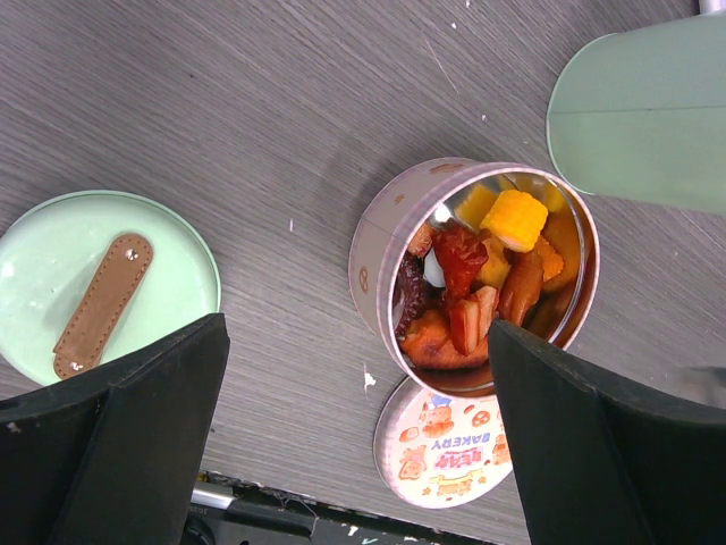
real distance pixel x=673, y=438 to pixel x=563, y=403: 3.3 centimetres
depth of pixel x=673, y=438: 6.1 centimetres
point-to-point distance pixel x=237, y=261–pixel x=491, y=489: 29.6 centimetres
